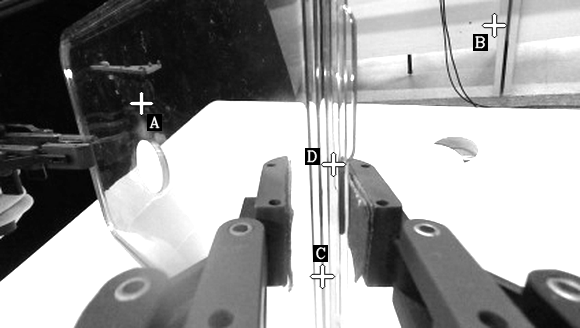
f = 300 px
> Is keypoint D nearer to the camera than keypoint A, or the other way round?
Keypoint D.
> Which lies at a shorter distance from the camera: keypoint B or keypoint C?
Keypoint C.
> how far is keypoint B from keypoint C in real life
About 57.0in.
